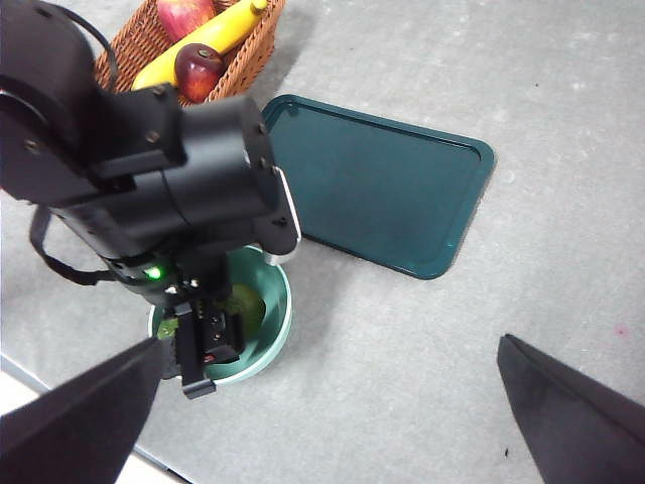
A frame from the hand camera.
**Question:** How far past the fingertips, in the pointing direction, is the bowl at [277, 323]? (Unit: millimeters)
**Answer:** Estimated 228 mm.

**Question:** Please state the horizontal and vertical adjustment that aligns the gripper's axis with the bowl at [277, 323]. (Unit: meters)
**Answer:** You'd move 0.045 m to the left and 0.132 m down.

